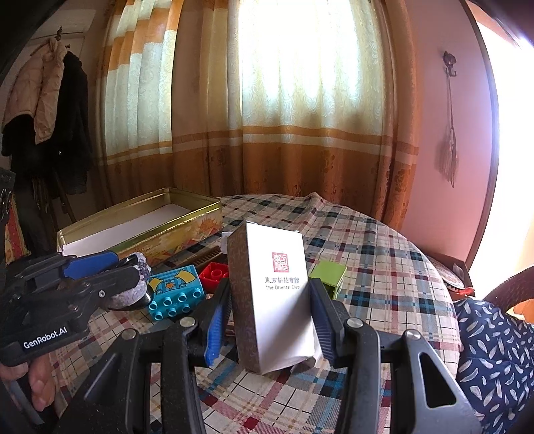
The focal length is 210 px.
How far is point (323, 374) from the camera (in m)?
0.12
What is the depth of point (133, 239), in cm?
21.0
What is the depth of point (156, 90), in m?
0.79
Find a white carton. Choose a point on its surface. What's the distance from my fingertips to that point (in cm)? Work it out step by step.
Where the fingertips would meet: at (271, 286), depth ≈ 12.9 cm
White carton: at (274, 297), depth ≈ 9.5 cm
Ahead = object depth - fingertip depth = 9.5 - 12.9 = -3.4 cm
Right of the fingertips ≈ 0.1 cm
Down from the fingertips ≈ -0.4 cm
Straight-line distance = √(ahead² + right² + down²) = √((-3.4)² + 0.1² + (-0.4)²) = 3.4 cm
